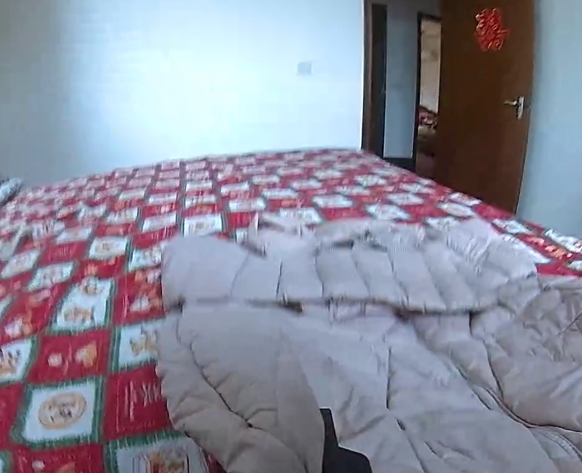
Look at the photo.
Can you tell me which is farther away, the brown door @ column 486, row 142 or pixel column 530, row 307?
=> The brown door @ column 486, row 142 is the farther one.
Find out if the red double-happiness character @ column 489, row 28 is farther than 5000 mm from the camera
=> no
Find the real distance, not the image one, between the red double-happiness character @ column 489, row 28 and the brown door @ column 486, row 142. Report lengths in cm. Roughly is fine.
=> About 87 cm apart.
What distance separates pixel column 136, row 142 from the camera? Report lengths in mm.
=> Approximately 2269 mm.
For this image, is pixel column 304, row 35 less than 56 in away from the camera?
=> no
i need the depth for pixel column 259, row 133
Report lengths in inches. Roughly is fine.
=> It's roughly 98 in from the lens.
